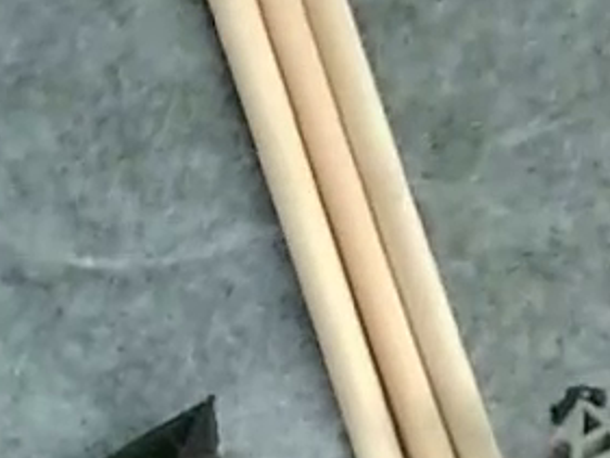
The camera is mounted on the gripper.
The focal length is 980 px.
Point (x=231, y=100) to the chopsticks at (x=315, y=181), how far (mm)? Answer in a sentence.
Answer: The distance separating point (x=231, y=100) and the chopsticks at (x=315, y=181) is roughly 15 millimeters.
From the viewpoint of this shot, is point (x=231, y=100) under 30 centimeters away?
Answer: Yes
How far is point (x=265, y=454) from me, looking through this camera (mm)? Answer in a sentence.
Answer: The camera is separated from point (x=265, y=454) by 129 millimeters.
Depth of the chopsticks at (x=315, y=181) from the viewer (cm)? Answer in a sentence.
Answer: The chopsticks at (x=315, y=181) has a depth from the camera of 13.0 centimeters.
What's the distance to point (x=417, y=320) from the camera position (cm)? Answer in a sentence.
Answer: The camera is separated from point (x=417, y=320) by 13.2 centimeters.
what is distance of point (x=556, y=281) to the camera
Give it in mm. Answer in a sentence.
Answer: Measured from the camera, point (x=556, y=281) is 142 millimeters away.
